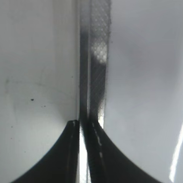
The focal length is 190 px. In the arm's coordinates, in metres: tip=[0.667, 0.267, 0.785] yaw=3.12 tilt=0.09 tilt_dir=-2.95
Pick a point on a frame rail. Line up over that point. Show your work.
Frame rail: pixel (97, 57)
Spot straight below the gripper: (78, 125)
Gap right in the image: about 0.011 m
Gap up in the image: about 0.049 m
Image right, in the arm's axes = (cos(yaw), sin(yaw)) = (cos(3.12), sin(3.12)) = (-1.000, 0.022)
Image up, in the arm's axes = (-sin(yaw), cos(yaw)) = (-0.022, -1.000)
Move = gap right * image right + gap up * image up = 0.011 * (-1.000, 0.022) + 0.049 * (-0.022, -1.000) = (-0.012, -0.049) m
Goal = tip + move = (0.667, 0.267) + (-0.012, -0.049) = (0.655, 0.218) m
Length of the move = sqrt((-0.012)^2 + (-0.049)^2) = 0.050 m
Lined up to begin with (within 0.02 m)? 0.050 >= 0.02, so no
